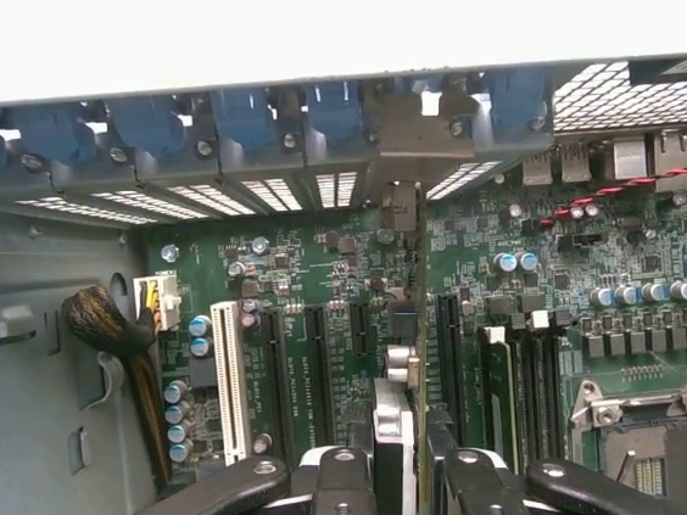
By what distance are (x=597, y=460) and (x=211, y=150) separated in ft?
0.745

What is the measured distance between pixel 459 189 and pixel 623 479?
16.7cm

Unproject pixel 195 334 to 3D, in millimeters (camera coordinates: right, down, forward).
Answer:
(-67, 35, 218)

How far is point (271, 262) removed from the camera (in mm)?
226

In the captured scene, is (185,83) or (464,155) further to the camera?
(464,155)

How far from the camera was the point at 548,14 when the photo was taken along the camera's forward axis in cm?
7.7

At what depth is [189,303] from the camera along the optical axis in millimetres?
224

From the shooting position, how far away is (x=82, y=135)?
10.8 cm

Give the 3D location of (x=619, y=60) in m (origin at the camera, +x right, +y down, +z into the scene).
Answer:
(0.046, -0.033, 0.078)

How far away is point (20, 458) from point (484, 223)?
0.197m

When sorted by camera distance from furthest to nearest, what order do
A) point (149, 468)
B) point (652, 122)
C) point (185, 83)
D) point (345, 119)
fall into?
point (149, 468) > point (652, 122) > point (345, 119) > point (185, 83)

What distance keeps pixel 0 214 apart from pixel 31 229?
1.3 cm

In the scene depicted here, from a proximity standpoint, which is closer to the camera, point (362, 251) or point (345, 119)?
point (345, 119)

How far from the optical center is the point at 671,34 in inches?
3.04

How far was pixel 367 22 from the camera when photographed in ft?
0.250

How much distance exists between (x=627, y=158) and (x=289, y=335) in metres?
0.168

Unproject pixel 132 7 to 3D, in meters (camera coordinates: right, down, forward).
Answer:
(-0.032, -0.038, 0.076)

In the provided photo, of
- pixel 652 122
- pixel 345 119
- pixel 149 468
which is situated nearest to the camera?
pixel 345 119

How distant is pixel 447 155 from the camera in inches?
4.66

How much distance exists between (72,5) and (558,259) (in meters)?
0.213

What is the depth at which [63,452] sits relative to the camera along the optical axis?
158 millimetres

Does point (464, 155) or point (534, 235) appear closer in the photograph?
point (464, 155)

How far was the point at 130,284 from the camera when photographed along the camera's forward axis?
21.8cm
